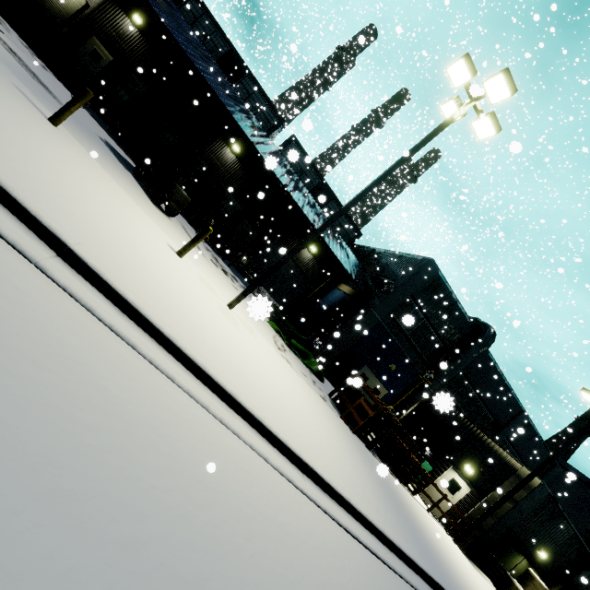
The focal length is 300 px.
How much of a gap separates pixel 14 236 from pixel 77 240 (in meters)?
0.67

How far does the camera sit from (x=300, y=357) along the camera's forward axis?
15742mm

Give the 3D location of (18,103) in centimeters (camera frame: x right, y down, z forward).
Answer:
(-555, -384, 593)

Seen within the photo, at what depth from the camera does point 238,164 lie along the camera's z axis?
22.0m

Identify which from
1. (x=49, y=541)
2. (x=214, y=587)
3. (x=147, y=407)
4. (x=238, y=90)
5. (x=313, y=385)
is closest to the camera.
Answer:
(x=49, y=541)

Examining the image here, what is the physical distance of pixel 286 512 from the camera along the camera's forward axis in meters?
3.98

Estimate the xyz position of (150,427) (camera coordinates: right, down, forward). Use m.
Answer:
(-1.46, 1.34, 2.98)

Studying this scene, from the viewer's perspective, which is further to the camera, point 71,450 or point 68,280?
point 68,280

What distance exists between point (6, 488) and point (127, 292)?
2.59 meters

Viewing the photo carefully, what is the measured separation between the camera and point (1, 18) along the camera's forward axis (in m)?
12.6

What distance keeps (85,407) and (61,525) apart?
0.93 metres

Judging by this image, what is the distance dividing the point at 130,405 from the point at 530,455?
34.1 m

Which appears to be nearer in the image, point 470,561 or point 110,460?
point 110,460

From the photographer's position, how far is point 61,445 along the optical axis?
6.95ft

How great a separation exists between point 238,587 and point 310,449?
346 cm

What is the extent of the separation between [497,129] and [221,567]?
11.9 m

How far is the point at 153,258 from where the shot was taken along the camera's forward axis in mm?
6070

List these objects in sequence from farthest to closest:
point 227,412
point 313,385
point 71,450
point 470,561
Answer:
point 470,561, point 313,385, point 227,412, point 71,450

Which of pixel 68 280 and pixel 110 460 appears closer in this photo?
pixel 110 460

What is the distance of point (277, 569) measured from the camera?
3.06 metres

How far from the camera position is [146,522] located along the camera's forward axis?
224 cm

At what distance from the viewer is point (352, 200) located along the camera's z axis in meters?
8.84

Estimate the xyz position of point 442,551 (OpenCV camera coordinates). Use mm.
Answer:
(4864, 8492, 9758)
